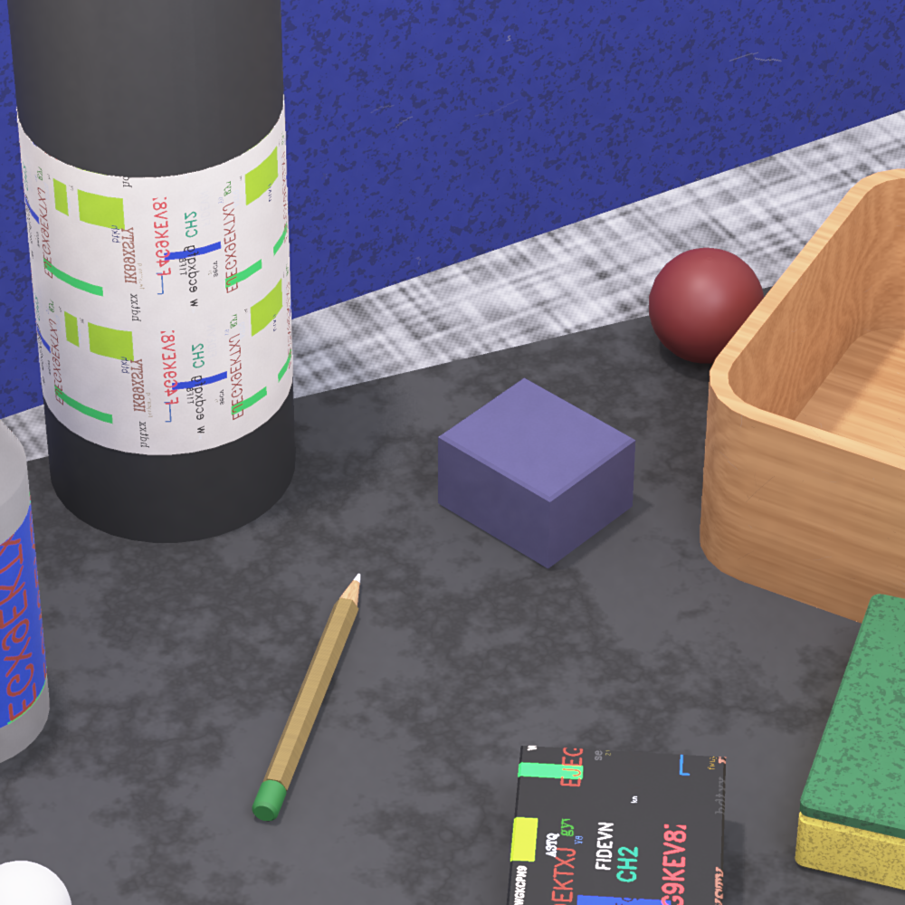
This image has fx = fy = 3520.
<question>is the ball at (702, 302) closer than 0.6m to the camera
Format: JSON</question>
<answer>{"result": false}</answer>
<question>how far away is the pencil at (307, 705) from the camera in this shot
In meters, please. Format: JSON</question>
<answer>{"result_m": 1.15}</answer>
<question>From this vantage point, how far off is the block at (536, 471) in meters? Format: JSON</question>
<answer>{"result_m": 1.21}</answer>
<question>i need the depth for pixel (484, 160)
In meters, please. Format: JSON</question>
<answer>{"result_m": 1.78}</answer>
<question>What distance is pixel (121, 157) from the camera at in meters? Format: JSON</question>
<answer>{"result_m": 1.12}</answer>
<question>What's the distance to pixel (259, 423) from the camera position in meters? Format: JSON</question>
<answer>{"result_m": 1.21}</answer>
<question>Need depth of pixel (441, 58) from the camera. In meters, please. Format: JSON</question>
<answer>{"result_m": 1.73}</answer>
